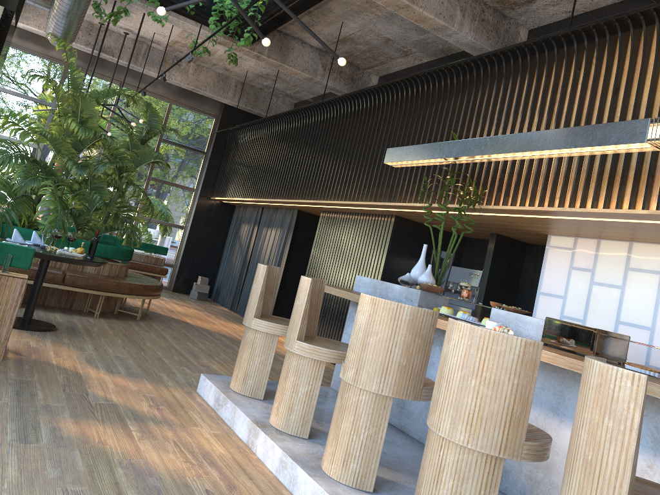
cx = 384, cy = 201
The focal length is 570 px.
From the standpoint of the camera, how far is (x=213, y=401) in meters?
4.28

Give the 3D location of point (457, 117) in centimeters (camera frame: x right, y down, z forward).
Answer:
(74, -85, 581)

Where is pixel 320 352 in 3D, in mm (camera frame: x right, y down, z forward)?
(-400, 949, 3593)

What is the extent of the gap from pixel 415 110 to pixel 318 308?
3128mm

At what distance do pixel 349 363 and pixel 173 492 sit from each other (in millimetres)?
1038

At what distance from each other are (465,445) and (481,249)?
5.29 metres

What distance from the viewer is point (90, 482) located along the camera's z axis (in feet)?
8.71

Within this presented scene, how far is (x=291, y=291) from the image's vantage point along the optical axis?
31.8 feet

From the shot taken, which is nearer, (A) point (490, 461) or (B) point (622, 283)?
(A) point (490, 461)

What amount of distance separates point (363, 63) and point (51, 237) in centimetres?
525

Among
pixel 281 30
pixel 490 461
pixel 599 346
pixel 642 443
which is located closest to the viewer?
pixel 490 461

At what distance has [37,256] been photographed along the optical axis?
5.18 meters

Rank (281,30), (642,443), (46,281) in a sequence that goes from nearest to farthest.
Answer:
(642,443), (46,281), (281,30)

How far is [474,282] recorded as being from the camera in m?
6.72

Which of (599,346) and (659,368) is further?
(599,346)

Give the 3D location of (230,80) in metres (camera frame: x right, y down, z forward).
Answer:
(-3.11, -2.44, 11.54)

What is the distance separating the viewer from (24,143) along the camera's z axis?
7590 mm

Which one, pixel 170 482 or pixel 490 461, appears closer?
pixel 490 461

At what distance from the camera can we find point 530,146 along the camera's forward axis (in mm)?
4014

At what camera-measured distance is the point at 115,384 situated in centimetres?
429

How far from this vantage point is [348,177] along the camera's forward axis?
24.4 ft

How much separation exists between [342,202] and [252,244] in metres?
4.05

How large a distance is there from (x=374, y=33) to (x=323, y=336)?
4.20 m
